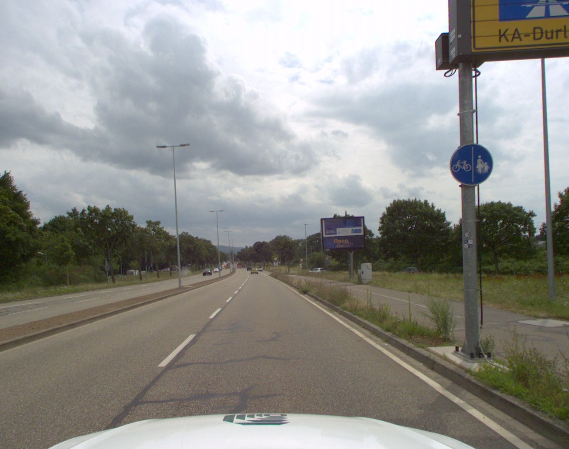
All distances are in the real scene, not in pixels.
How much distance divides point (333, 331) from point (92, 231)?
4403 cm

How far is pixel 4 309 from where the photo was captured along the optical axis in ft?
55.5

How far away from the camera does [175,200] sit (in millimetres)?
27625

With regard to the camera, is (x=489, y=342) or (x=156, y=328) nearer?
(x=489, y=342)

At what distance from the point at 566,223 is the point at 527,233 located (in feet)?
14.7

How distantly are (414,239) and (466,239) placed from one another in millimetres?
7030

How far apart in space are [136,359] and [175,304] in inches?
403

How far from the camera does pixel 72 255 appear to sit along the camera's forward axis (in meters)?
43.3

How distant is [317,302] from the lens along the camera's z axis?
16.2 meters

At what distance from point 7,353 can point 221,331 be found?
429 centimetres

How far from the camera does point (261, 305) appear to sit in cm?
1506

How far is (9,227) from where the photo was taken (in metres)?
33.9

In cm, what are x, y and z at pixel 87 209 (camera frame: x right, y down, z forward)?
(-2510, -180, 4786)

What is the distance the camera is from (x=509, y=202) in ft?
188

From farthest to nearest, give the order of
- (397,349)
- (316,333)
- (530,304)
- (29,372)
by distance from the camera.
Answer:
(530,304), (316,333), (397,349), (29,372)

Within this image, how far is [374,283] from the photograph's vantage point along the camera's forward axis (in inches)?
986

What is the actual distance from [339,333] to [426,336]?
1939mm

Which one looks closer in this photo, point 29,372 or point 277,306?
point 29,372

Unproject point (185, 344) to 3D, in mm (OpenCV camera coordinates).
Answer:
(-1989, 2360, 7431)

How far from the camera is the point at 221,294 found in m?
21.7

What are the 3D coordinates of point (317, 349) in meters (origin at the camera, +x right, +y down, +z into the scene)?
(0.59, 2.27, 7.00)

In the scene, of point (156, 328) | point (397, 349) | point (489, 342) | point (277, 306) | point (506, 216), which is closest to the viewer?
point (489, 342)

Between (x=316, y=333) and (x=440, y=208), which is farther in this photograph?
(x=440, y=208)
